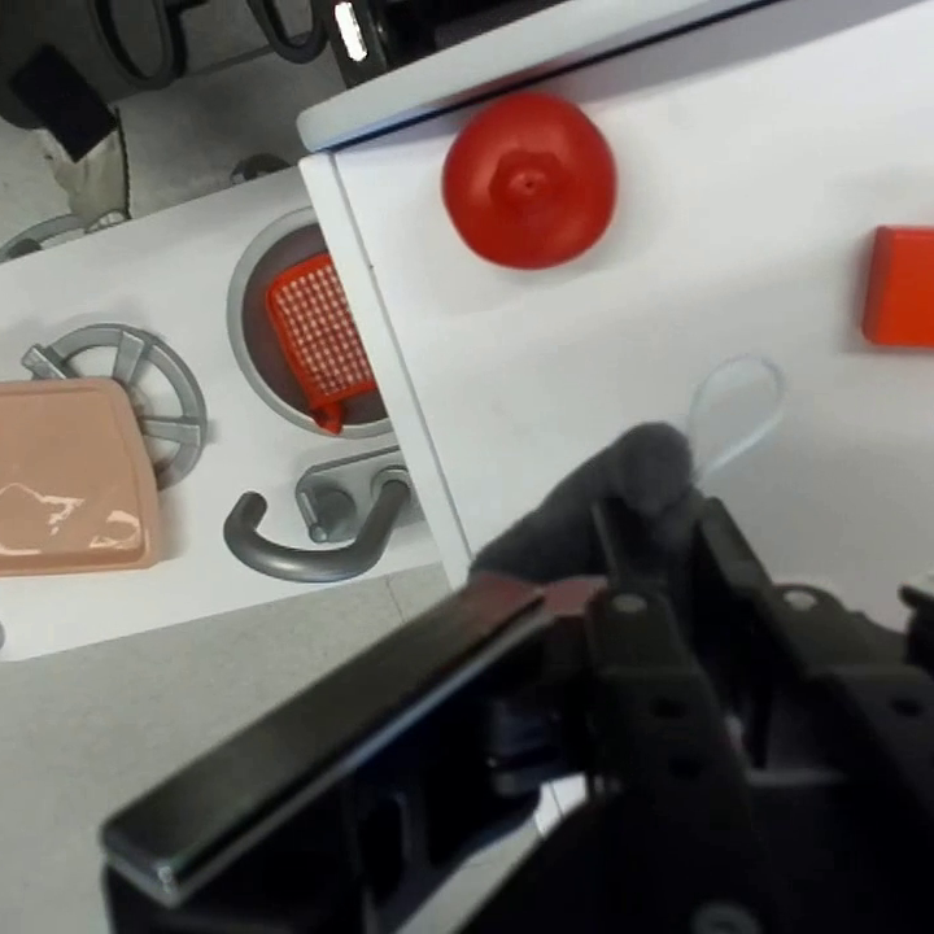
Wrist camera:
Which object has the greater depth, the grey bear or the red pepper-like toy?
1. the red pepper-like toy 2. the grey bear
1
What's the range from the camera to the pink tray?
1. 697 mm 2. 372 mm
1
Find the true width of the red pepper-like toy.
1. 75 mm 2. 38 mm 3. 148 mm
2
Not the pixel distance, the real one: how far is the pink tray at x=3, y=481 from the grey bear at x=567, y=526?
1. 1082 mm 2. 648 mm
2
